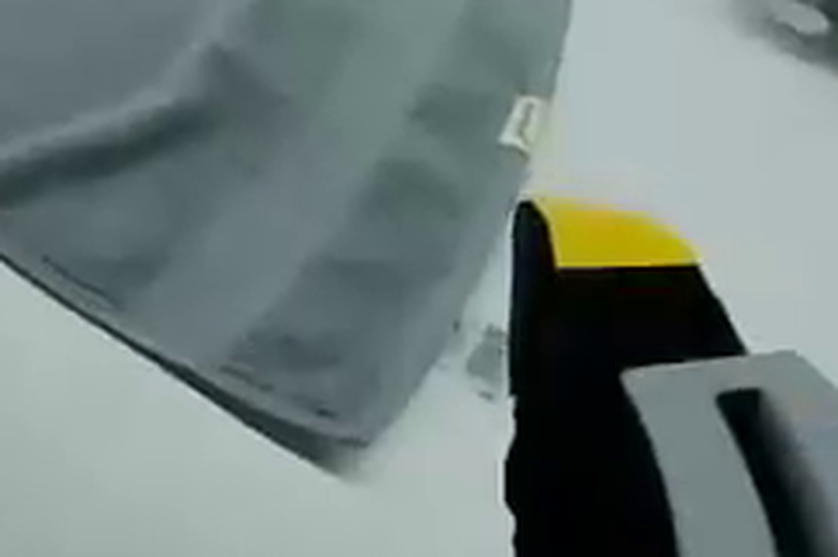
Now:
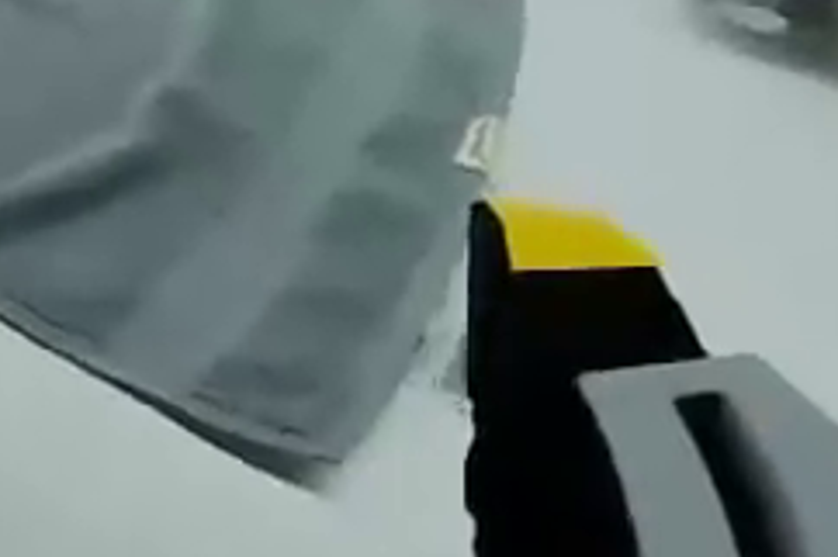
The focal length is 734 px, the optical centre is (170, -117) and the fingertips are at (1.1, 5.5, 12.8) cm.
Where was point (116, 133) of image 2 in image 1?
[158, 90]
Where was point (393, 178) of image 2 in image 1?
[431, 150]
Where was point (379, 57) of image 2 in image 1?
[422, 27]
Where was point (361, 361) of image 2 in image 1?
[393, 339]
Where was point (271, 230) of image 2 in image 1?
[306, 197]
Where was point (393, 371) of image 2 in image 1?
[425, 354]
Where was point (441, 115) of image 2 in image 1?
[481, 88]
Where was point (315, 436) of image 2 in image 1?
[347, 418]
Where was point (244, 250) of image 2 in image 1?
[278, 217]
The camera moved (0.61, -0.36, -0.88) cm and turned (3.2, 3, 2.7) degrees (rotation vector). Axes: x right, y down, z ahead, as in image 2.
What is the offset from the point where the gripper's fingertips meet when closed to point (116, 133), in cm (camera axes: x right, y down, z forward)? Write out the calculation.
Same point in image 1: (158, 90)
Lens distortion: too large to triangulate
Estimated depth ~ 31.9 cm
Right of the camera ~ -2.5 cm
Down from the camera ~ 11.4 cm
From the fingertips = (right, down, depth) - fingertips = (-2.5, 11.4, 31.9) - (1.1, 5.5, 12.8) = (-3.6, 5.9, 19.1) cm
Between the fingers? no
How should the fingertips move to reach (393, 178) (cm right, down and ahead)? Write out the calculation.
Same point in image 1: (431, 150)
Lens distortion: too large to triangulate
Estimated depth ~ 28.9 cm
Right of the camera ~ 9.7 cm
Down from the camera ~ 12.8 cm
From the fingertips = (right, down, depth) - fingertips = (9.7, 12.8, 28.9) - (1.1, 5.5, 12.8) = (8.6, 7.3, 16.1) cm
Between the fingers? no
